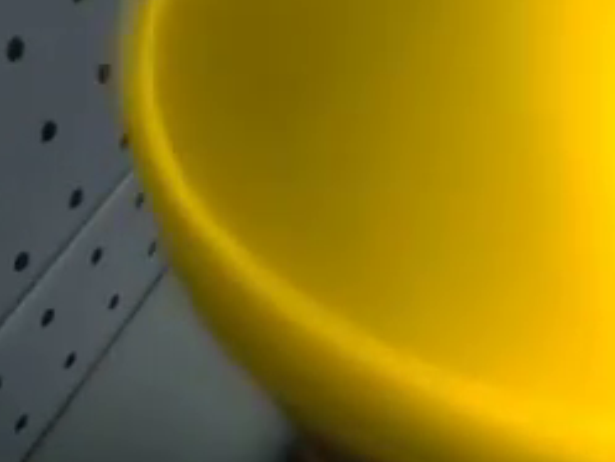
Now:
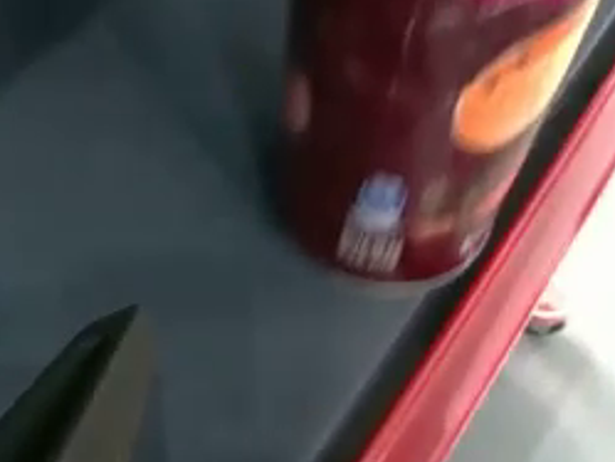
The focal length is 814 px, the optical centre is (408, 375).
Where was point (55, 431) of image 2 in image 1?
on the gripper
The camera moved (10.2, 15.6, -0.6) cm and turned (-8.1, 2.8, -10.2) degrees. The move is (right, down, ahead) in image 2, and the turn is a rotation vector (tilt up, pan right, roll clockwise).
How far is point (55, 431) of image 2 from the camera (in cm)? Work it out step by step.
In image 1: it moves with the camera, so can't triangulate
Estimated depth ≈ 9.9 cm
